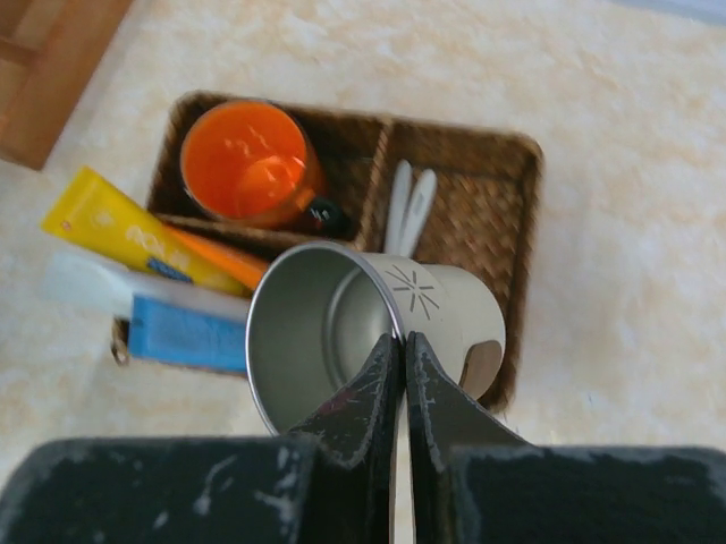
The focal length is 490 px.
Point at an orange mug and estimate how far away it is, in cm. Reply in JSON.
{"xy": [252, 172], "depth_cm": 39.7}
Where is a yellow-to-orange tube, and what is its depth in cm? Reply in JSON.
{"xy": [98, 220], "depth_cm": 29.5}
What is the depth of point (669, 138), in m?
0.413
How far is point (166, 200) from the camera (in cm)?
34.3
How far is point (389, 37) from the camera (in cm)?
44.1
